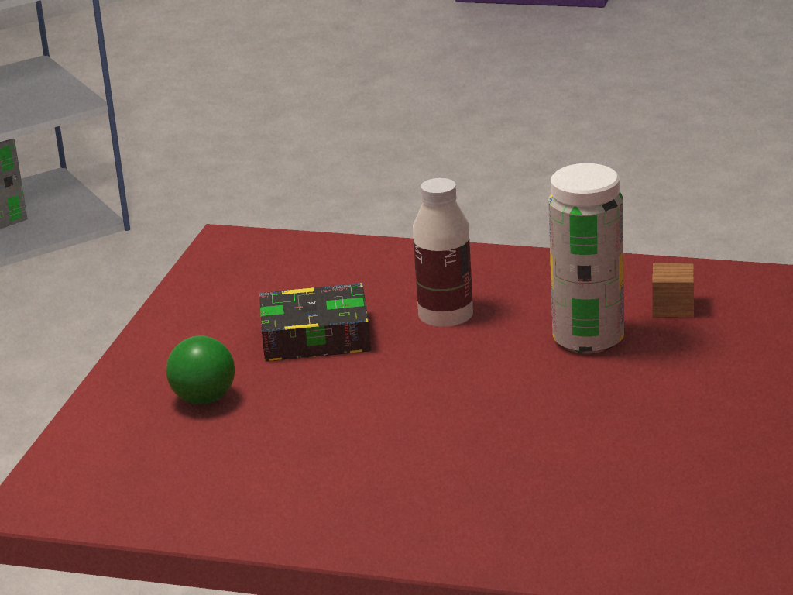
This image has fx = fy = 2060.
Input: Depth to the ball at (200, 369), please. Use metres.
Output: 1.68 metres.
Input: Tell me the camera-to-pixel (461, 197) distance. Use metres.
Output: 3.68 metres.
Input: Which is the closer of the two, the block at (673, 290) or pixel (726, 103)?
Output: The block at (673, 290).
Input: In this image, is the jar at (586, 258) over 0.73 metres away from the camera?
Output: Yes.
